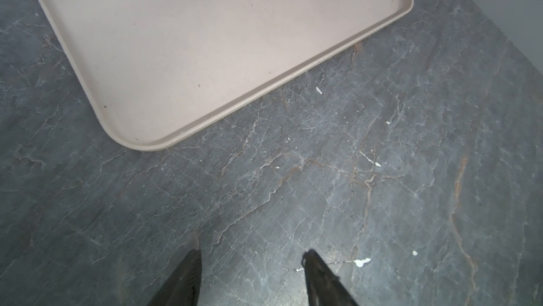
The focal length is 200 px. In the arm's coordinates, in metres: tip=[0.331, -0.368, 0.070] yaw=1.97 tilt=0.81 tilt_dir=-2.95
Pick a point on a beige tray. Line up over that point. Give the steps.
Beige tray: at (182, 39)
Spot straight below the gripper: (233, 243)
Gap right in the picture ≈ -0.054 m
Gap up in the picture ≈ 0.164 m
Picture right, in the arm's axes = (cos(yaw), sin(yaw)) = (cos(1.97), sin(1.97)) = (-0.389, 0.921)
Picture up, in the arm's axes = (-sin(yaw), cos(yaw)) = (-0.921, -0.389)
Move = gap right × picture right + gap up × picture up = -0.054 × (-0.389, 0.921) + 0.164 × (-0.921, -0.389) = (-0.130, -0.114) m
New position = tip + move = (0.331, -0.368) + (-0.130, -0.114) = (0.201, -0.482) m
Length of the move = √((-0.130)² + (-0.114)²) = 0.173 m
Already lined up (within 0.02 m)? 0.173 ≥ 0.02, so no
